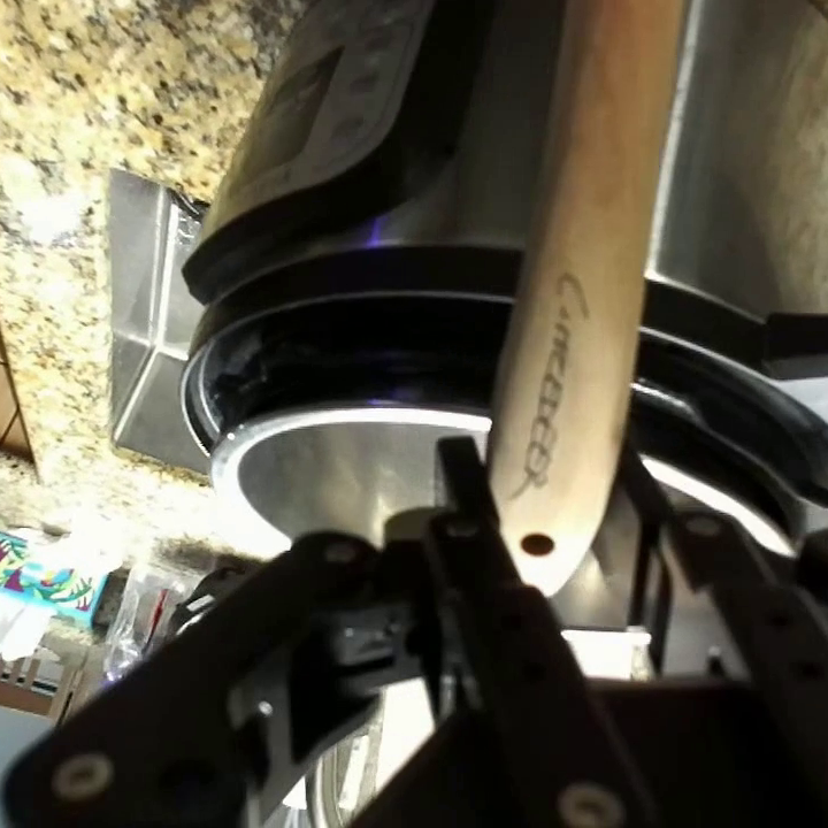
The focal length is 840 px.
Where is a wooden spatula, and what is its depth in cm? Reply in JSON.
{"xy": [564, 377], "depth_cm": 14.5}
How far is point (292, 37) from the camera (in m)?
0.306
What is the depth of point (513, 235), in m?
0.210
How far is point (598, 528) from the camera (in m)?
0.157
